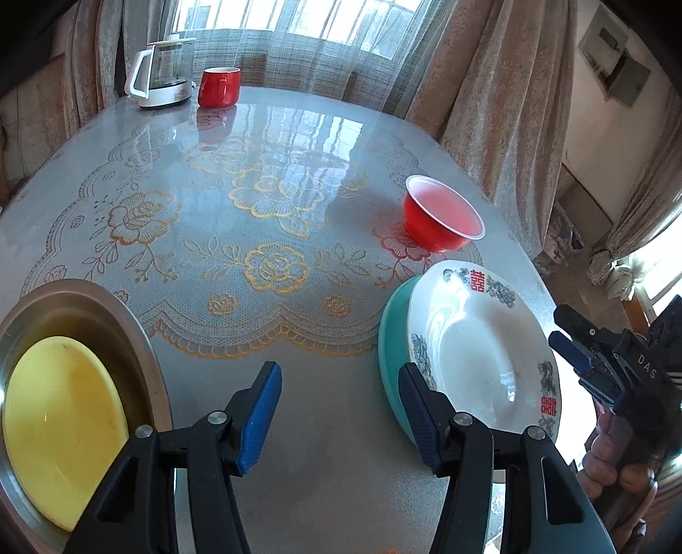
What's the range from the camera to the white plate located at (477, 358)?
Approximately 0.217 meters.
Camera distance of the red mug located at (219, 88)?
0.346 meters from the camera.
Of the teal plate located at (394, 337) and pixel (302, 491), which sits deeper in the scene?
Looks like the teal plate located at (394, 337).
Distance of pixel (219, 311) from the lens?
Pixel (219, 311) sits about 0.183 meters away.
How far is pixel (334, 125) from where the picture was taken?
0.467 meters or so.
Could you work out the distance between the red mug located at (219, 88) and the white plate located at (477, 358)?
About 0.603 meters.
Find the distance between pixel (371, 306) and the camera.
0.230 meters or so.
